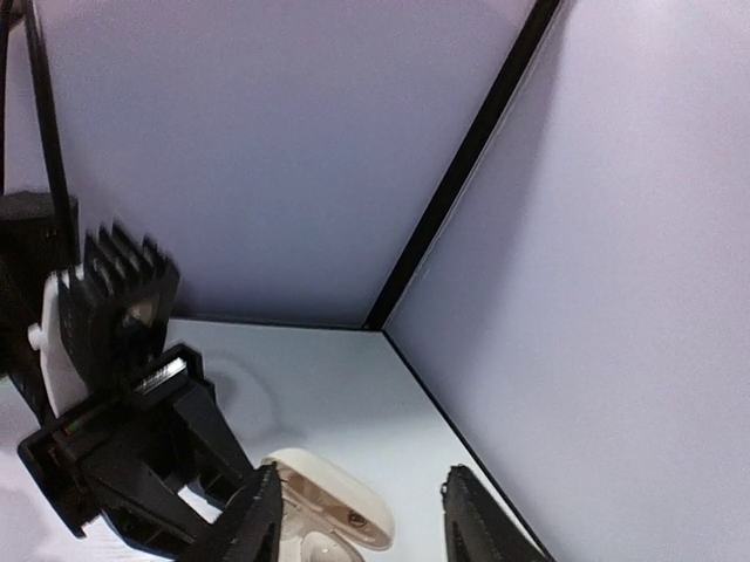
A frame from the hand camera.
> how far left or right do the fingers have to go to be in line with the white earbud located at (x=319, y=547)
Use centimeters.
left by 1.5 cm
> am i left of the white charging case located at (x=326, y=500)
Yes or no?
no
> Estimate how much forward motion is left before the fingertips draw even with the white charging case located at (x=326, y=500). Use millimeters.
15 mm
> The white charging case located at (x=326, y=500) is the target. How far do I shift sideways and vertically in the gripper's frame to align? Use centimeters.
left by 1.3 cm; down by 3.1 cm
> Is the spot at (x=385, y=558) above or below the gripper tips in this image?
below
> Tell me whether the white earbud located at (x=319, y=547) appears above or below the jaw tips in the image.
below
